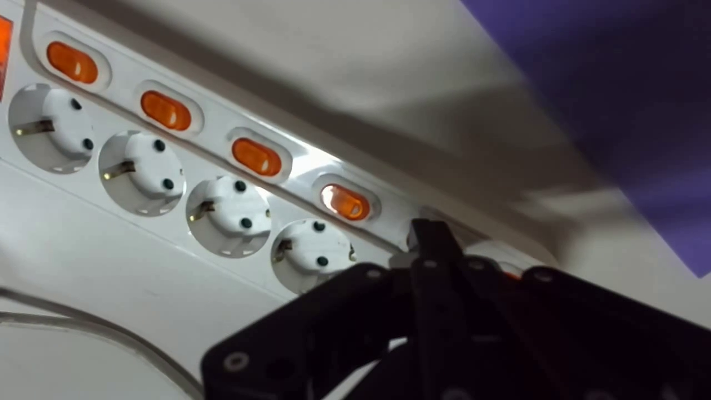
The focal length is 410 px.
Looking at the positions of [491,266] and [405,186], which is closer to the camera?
[491,266]

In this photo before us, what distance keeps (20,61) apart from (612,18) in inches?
9.70

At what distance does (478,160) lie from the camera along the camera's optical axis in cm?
19.9

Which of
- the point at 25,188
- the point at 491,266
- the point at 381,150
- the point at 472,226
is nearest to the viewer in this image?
the point at 491,266

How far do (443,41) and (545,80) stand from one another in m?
0.049

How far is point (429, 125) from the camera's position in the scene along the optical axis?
0.196 m

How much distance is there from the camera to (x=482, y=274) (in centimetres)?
12.3

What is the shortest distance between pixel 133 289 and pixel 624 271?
0.276 m

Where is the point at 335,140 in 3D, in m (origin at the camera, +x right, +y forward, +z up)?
(-0.010, 0.194, 0.029)

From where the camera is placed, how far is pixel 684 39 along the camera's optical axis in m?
0.172

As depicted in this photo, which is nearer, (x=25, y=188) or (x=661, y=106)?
(x=661, y=106)

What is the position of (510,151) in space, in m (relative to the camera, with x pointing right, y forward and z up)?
(0.074, 0.196, 0.024)

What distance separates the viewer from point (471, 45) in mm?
182

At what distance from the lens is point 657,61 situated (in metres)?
0.176

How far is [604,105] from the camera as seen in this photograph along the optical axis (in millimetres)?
184

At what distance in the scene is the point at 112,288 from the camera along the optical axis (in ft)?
0.813

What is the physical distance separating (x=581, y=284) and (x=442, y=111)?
10.3 centimetres

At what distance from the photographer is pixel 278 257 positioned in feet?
0.641

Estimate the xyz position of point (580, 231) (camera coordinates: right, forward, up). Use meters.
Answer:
(0.113, 0.206, -0.015)

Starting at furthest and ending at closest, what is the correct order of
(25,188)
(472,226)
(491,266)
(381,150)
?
(25,188) → (381,150) → (472,226) → (491,266)

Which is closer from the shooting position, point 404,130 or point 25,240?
point 404,130

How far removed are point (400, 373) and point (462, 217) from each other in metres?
0.108

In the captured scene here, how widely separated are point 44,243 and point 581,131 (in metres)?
0.300
